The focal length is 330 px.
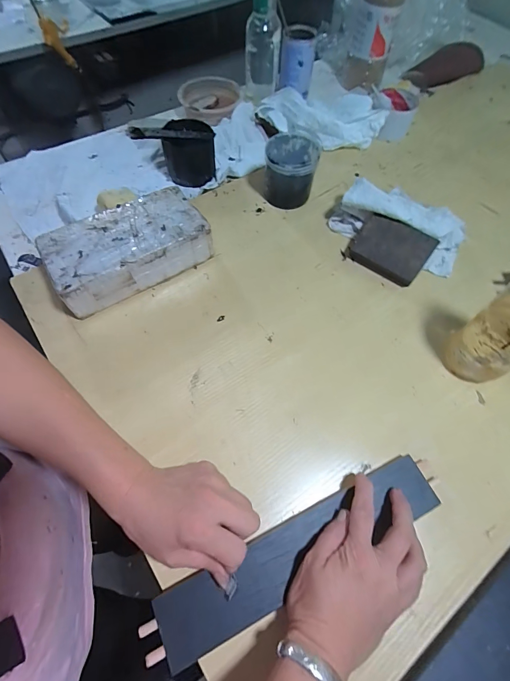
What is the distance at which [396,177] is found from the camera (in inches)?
23.92

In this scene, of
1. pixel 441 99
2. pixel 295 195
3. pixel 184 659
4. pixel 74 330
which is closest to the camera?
pixel 184 659

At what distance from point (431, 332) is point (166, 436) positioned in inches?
14.42

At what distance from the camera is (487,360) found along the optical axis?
37.3cm

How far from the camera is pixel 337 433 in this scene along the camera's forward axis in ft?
1.264

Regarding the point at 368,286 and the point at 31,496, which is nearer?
the point at 31,496

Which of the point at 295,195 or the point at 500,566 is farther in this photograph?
the point at 295,195

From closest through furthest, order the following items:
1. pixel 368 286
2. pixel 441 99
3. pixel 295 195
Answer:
pixel 368 286 → pixel 295 195 → pixel 441 99

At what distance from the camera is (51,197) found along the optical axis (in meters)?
0.537

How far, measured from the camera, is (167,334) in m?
0.434

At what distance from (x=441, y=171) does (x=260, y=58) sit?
1.417ft

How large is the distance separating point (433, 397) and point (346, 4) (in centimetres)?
87.8

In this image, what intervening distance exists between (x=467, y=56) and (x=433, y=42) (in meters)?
0.089

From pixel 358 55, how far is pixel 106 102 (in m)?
0.883

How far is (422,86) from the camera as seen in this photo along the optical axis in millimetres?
774

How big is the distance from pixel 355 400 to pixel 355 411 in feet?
0.043

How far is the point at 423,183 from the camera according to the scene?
0.605 metres

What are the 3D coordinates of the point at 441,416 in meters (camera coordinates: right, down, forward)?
(0.223, 0.090, 0.399)

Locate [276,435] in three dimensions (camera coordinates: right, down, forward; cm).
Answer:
(2.5, 10.8, 38.0)

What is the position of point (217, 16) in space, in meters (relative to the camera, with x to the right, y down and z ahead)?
(-0.114, -0.984, 1.013)

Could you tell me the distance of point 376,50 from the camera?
68.2 centimetres

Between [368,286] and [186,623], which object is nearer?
[186,623]

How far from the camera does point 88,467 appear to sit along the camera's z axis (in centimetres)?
28.2
